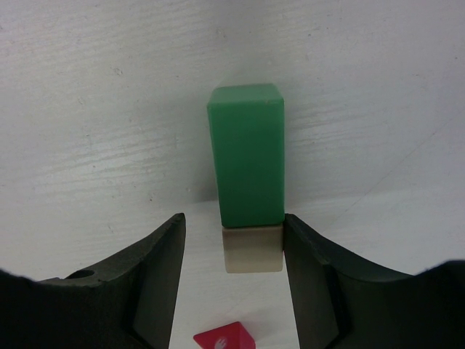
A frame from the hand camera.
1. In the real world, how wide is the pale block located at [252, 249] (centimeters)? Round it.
Just about 3 centimeters.
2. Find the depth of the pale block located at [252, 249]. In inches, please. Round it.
I'd say 5 inches.
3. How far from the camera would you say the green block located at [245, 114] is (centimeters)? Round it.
The green block located at [245, 114] sits about 11 centimeters away.
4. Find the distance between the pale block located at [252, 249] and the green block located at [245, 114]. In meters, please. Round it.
I'd say 0.07 meters.
